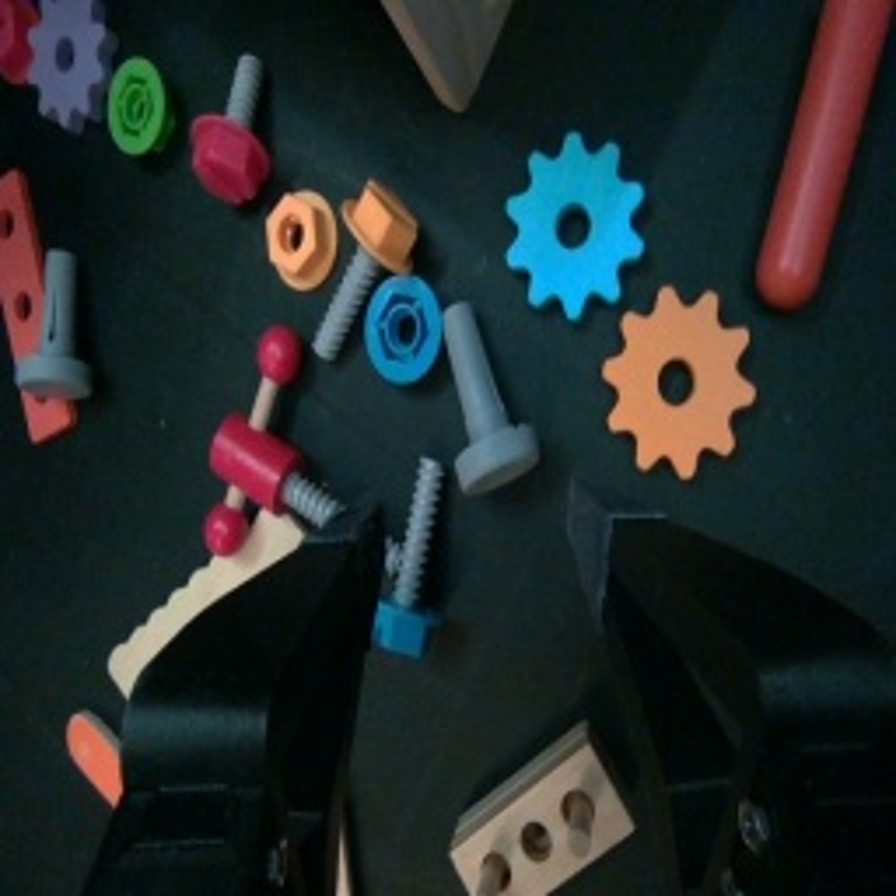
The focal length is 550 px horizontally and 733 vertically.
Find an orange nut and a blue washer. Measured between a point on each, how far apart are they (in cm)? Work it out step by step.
Orange nut: pixel (302, 239), depth ≈ 25.5 cm
Blue washer: pixel (407, 334), depth ≈ 23.5 cm
Offset in the image plane ≈ 6.2 cm
Depth offset = 25.5 − 23.5 = 2.0 cm
Total distance = √(offset in the image plane² + depth offset²) = √(6.2² + 2.0²) = 6.5 cm
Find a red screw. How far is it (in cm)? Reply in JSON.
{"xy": [253, 456], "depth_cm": 24.2}
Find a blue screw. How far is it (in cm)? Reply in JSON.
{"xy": [411, 589], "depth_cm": 22.4}
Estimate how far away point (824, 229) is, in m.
0.176
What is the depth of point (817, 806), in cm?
6.5
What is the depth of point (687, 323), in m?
0.199
